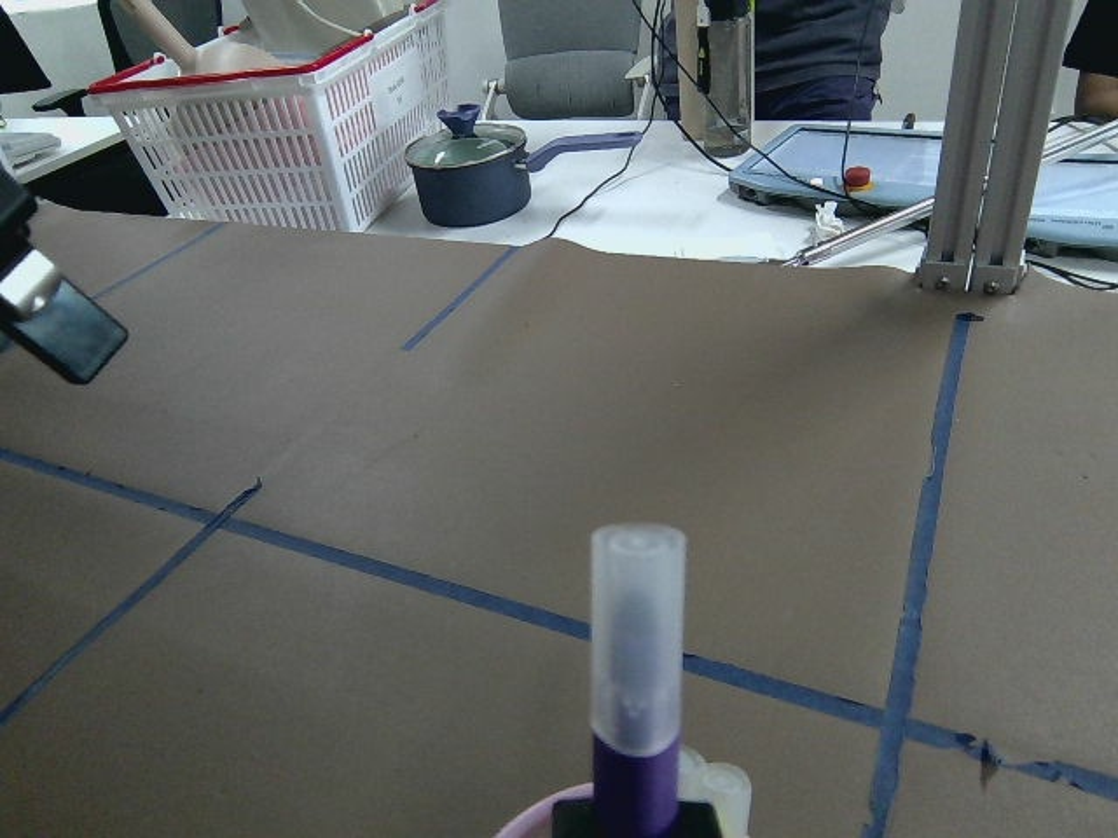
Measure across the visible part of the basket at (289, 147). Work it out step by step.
True span ≈ 43.9 cm
Edges: (142, 164), (437, 108)
Apparent span = √((437 - 142)² + (164 - 108)²) = 300 px
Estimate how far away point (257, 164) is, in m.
1.05
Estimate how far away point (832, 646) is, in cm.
37.5
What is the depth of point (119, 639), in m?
0.44
